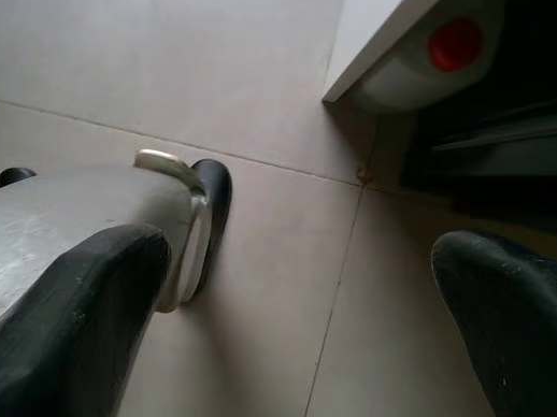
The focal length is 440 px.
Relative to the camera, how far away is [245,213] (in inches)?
24.90

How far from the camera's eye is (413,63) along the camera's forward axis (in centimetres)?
39.6

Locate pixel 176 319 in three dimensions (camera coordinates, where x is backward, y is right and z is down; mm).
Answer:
(-638, -150, 163)

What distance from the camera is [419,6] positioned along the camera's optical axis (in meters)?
0.278

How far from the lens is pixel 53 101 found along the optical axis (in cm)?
61.0

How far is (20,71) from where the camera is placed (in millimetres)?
605

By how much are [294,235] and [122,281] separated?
0.566m

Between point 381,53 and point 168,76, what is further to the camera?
point 168,76

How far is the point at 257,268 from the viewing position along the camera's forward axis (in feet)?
2.099

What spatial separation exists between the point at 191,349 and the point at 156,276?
58.6 centimetres

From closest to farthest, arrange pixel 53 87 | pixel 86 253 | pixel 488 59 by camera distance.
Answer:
pixel 86 253, pixel 488 59, pixel 53 87

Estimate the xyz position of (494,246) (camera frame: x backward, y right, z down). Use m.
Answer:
(-0.085, 0.041, 0.007)

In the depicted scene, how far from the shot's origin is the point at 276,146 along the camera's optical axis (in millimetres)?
626

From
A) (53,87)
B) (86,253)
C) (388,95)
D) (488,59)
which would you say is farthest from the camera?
(53,87)

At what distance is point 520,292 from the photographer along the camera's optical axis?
0.074 m

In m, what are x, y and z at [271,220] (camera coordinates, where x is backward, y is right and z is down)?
(-0.636, -0.011, 0.018)

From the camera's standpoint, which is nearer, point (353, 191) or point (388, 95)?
point (388, 95)

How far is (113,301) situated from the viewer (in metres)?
0.072

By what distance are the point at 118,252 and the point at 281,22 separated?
23.34 inches

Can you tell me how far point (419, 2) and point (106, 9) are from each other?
488 mm

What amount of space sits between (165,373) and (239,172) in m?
0.316

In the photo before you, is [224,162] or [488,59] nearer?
[488,59]

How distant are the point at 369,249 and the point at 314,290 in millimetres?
101
